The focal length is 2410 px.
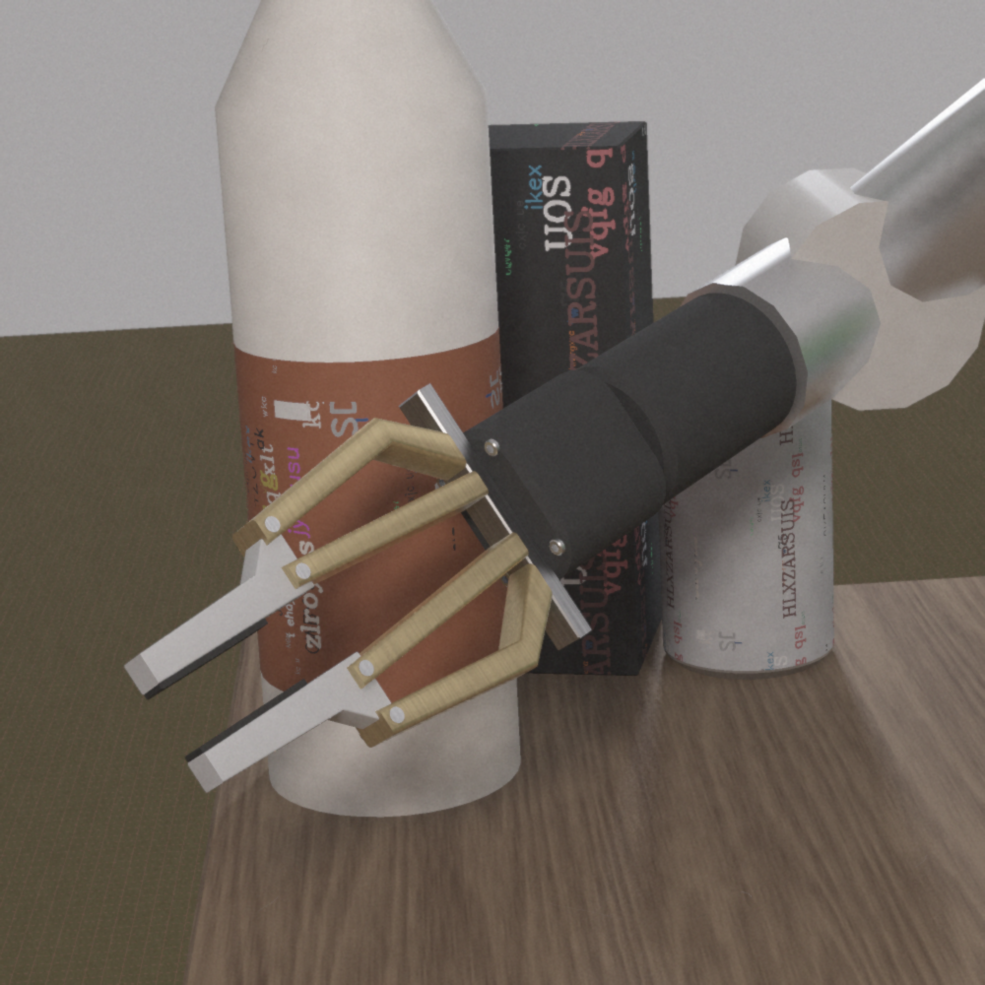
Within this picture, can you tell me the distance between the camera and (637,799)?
2.635 ft

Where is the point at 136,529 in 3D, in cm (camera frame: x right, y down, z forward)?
(-56.1, 5.8, 379.0)

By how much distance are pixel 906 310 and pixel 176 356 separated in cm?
431.5

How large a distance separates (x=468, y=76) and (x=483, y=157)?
26mm

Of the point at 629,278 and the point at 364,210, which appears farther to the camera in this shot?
the point at 629,278

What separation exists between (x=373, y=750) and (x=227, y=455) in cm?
344.2

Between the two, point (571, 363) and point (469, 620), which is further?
point (571, 363)

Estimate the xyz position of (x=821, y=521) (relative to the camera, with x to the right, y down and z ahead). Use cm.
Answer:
(12.3, 1.1, 90.0)

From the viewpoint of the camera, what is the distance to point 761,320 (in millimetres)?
756

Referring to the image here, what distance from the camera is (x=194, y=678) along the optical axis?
3.112 metres

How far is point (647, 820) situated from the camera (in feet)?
2.580

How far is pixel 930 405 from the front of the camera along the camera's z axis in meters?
4.296

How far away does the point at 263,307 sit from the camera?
0.765 metres

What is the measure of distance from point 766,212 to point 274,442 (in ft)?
0.640

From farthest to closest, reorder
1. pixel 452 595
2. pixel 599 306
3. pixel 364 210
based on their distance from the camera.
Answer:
pixel 599 306, pixel 364 210, pixel 452 595

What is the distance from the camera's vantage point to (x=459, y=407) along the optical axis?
77.4cm

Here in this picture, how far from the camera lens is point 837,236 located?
77.9 cm

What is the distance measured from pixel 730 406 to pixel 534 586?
94mm

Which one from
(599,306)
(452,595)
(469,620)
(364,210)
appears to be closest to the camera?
(452,595)

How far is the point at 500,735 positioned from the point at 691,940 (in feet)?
0.443

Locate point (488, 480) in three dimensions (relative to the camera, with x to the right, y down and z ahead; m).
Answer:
(-0.001, -0.004, 0.695)

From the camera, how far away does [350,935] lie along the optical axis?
716 millimetres

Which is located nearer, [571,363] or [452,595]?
[452,595]
